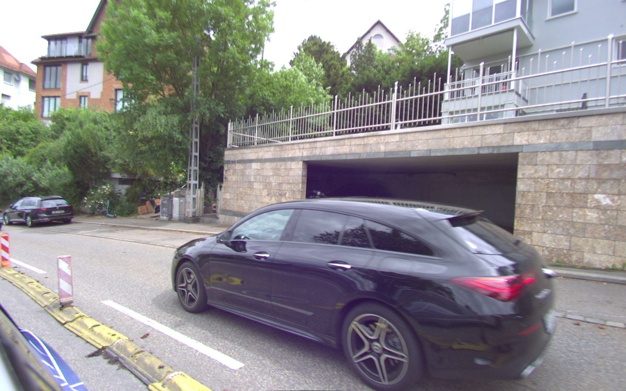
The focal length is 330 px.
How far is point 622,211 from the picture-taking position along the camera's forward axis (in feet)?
17.8

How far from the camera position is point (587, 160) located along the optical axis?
575 cm

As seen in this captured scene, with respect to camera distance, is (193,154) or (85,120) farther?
(85,120)

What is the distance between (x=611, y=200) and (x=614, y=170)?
51cm

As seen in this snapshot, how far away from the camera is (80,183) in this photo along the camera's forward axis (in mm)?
22392

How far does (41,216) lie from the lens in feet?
52.7

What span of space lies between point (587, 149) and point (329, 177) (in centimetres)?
1461

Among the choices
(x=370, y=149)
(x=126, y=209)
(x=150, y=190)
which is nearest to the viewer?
(x=370, y=149)

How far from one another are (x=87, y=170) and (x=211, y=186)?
8368 millimetres

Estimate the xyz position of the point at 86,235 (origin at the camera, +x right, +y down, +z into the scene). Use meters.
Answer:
(-8.87, 1.60, 13.00)

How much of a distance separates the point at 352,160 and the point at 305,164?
1.64 meters

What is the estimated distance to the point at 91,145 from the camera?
19.3m

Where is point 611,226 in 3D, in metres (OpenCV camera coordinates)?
(5.19, 0.54, 5.57)

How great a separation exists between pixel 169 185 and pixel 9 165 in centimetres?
1072

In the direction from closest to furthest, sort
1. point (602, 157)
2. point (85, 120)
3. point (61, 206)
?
point (602, 157), point (61, 206), point (85, 120)

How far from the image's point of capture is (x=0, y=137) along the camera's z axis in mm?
25839

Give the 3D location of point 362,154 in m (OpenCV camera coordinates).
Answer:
(1.52, -1.10, 9.17)

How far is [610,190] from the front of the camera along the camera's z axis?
5562 mm

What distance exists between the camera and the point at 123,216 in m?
19.5

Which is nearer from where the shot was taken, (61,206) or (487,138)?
(487,138)

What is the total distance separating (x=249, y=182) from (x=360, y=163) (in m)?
4.62

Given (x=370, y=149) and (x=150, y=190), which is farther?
(x=150, y=190)

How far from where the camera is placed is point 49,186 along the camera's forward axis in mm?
19774
